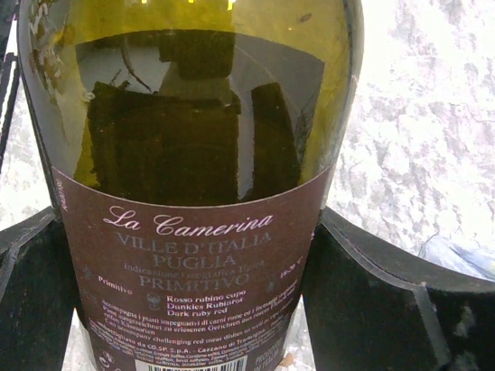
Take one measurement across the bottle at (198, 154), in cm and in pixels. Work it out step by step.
Physical size ≈ 6.2 cm
Edge pixels: (42, 154), (337, 154)
Size in pixels = 337 - 42 = 295 px
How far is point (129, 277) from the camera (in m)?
0.081
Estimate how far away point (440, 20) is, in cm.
28.1
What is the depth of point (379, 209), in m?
0.260
